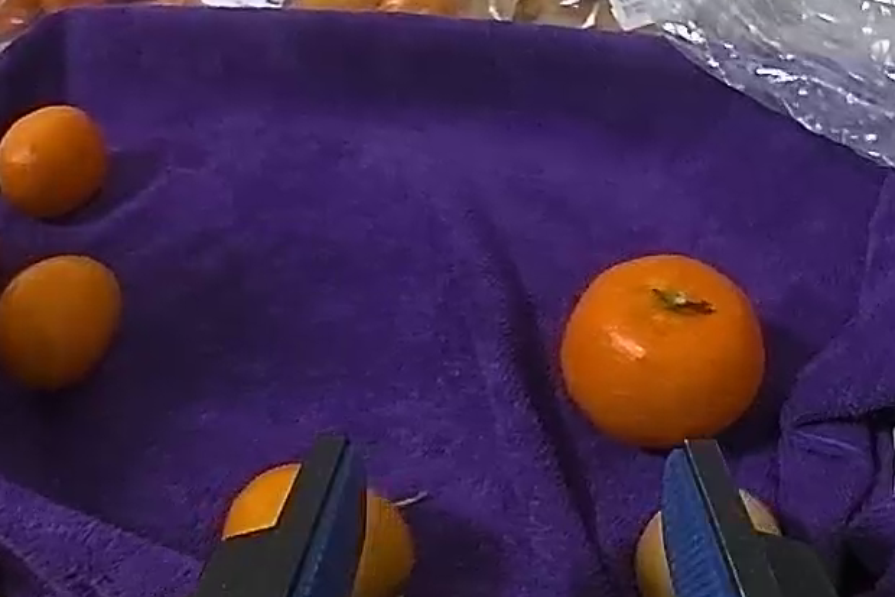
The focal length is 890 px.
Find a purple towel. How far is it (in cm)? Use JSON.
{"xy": [355, 226], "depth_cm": 25.9}
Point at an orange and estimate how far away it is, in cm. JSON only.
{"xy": [660, 344], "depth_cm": 17.3}
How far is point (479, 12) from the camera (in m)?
0.33
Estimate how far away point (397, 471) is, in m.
0.19
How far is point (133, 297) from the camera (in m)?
0.24
